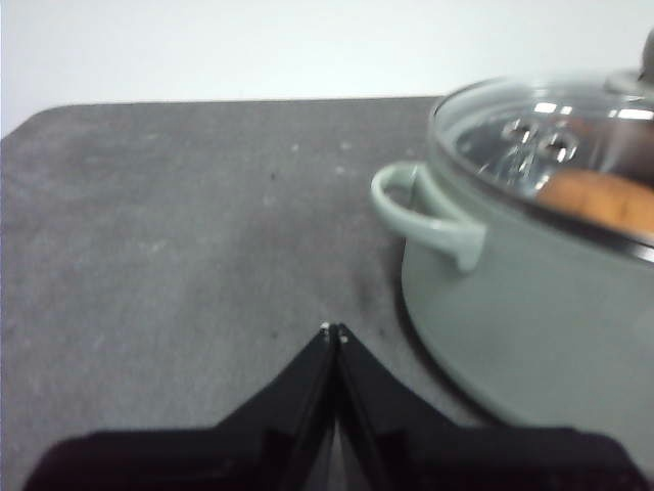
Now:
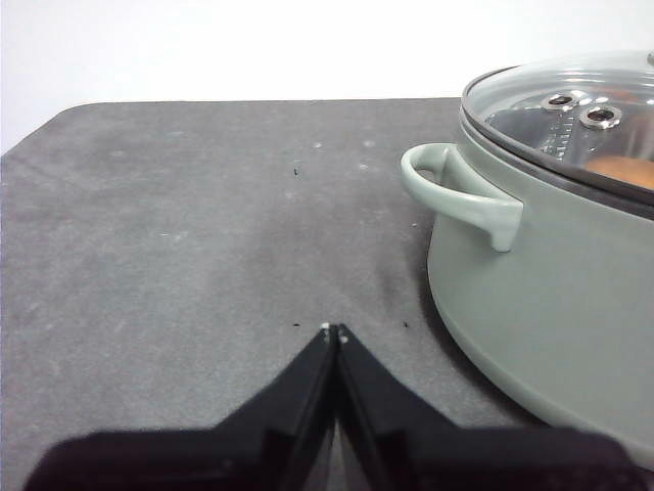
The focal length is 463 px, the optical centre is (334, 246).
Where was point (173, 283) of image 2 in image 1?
[151, 296]
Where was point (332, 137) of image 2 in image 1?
[309, 140]
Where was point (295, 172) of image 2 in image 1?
[273, 177]
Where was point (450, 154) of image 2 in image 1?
[418, 175]
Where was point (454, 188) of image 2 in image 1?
[422, 211]
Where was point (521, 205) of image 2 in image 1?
[484, 230]
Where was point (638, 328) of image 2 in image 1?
[590, 347]
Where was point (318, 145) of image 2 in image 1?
[295, 148]
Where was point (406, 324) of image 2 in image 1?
[381, 332]
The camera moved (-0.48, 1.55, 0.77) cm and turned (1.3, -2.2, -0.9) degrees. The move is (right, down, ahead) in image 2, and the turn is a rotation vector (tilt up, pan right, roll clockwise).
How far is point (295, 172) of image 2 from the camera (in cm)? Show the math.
Same point in image 1: (273, 177)
Lens distortion: small
With the camera's turn undone = (273, 177) rotated by (-1.3, 2.2, 0.9) degrees = (292, 187)
Parallax in y = 187 - 172 = 15 px
Pixels from centre = 187 - 246 = -59 px
Depth = (focal length * move down - pixels from centre * move ahead) / parallax = (463 * 1.55 - (-59) * 0.77) / 15 = (717.65 - (-45.43)) / 15 = 763.08 / 15 = 50.9 cm
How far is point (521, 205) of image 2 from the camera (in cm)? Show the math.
Same point in image 1: (484, 230)
Lens distortion: small
With the camera's turn undone = (484, 230) rotated by (-1.3, 2.2, 0.9) degrees = (504, 243)
Parallax in y = 243 - 205 = 38 px
Pixels from centre = 243 - 246 = -3 px
Depth = (focal length * move down - pixels from centre * move ahead) / parallax = (463 * 1.55 - (-3) * 0.77) / 38 = (717.65 - (-2.31)) / 38 = 719.96 / 38 = 18.9 cm
